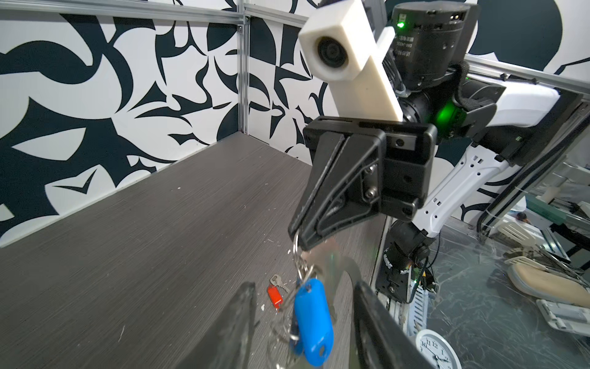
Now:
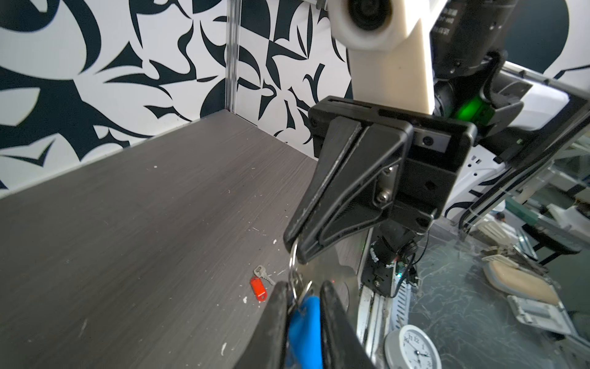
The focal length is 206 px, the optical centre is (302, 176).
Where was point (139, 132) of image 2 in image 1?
[164, 158]
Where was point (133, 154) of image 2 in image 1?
[160, 178]
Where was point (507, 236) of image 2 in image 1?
[531, 237]
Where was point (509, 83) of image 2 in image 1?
[479, 88]
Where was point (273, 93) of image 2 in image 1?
[282, 113]
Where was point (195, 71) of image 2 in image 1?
[211, 100]
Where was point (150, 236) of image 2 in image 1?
[176, 250]
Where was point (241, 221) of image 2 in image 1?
[257, 233]
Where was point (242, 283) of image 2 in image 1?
[260, 291]
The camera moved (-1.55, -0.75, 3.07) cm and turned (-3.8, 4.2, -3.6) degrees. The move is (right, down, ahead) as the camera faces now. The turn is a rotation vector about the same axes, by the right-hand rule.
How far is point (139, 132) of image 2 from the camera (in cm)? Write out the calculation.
In image 1: (164, 158)
Lens distortion: small
Corrected for the turn = (164, 158) rotated by (3.8, -4.2, 3.6) degrees = (141, 133)
Shift in x = 141 - 139 = 2 px, too small to triangulate
Estimated depth ≈ 63.7 cm
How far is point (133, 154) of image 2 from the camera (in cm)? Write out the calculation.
In image 1: (160, 178)
Lens distortion: small
Corrected for the turn = (160, 178) rotated by (3.8, -4.2, 3.6) degrees = (137, 154)
Shift in x = 137 - 133 = 4 px, too small to triangulate
Estimated depth ≈ 58.6 cm
